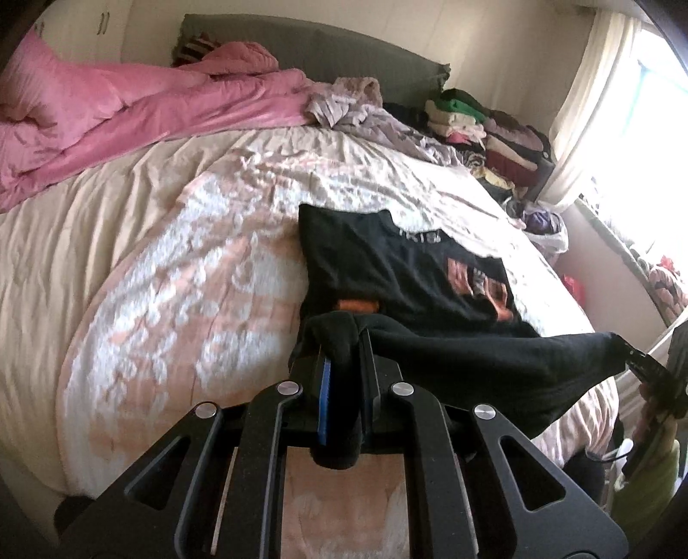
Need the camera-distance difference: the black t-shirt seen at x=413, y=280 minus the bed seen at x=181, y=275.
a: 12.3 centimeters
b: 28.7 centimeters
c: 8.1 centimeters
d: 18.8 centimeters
c

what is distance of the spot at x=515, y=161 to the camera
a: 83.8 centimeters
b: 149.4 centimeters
b

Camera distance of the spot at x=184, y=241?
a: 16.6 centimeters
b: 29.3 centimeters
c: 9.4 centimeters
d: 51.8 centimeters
b

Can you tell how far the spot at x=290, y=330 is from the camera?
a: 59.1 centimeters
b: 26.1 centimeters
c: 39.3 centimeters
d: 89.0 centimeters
b

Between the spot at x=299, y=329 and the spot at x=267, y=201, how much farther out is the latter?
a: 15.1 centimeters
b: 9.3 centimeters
a

